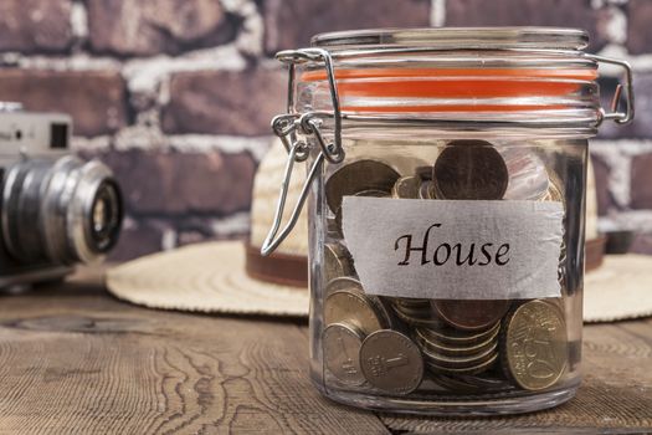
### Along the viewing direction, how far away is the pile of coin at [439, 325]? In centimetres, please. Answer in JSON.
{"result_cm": 48.4}

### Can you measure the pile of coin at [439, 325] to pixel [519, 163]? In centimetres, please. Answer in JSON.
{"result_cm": 5.3}

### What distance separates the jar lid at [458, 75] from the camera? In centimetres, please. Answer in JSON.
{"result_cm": 48.6}

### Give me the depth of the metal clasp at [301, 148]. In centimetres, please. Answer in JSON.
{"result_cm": 52.1}

